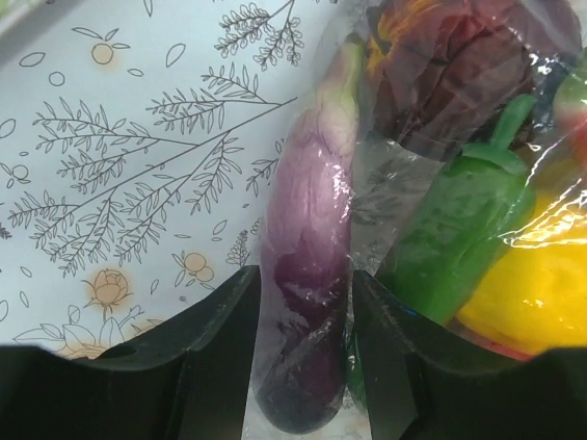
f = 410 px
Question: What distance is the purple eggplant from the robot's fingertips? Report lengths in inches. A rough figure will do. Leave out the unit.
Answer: 1

